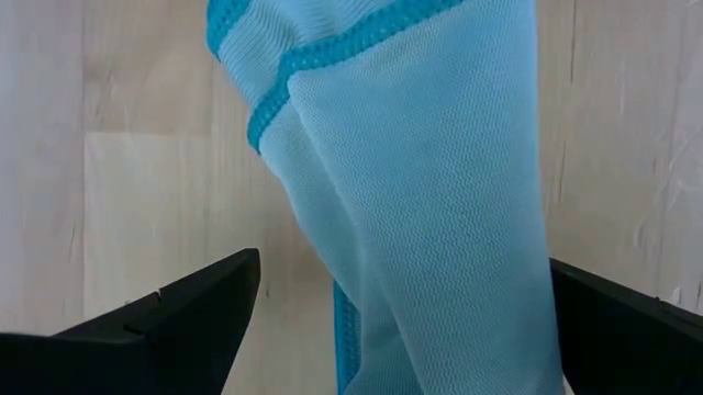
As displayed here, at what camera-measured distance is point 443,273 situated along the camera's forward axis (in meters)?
0.08

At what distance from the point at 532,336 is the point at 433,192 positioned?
0.132 ft

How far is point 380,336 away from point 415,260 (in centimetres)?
2.4

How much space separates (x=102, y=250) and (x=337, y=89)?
0.11m

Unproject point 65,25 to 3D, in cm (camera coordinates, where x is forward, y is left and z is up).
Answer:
(12.7, 10.5, 6.3)

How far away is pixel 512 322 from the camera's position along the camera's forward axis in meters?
0.08

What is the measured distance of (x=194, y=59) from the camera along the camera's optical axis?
122mm

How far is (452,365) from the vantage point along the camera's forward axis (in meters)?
0.08

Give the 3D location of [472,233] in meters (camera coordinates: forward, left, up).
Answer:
(0.080, -0.027, -0.007)

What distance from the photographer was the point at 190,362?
0.07 metres

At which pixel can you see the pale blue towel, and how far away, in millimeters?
(417,198), 82 millimeters

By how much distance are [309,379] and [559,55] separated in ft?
0.44

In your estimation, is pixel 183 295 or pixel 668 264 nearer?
pixel 183 295

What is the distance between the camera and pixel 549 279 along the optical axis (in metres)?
0.08

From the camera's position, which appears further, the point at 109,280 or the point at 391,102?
the point at 109,280

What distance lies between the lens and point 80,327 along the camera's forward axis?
60mm

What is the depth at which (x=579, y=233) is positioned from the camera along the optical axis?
0.11 meters

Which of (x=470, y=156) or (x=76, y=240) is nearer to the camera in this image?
(x=470, y=156)
